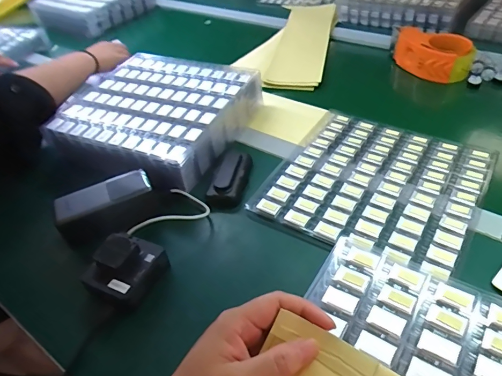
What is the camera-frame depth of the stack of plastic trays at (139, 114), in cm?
66.7
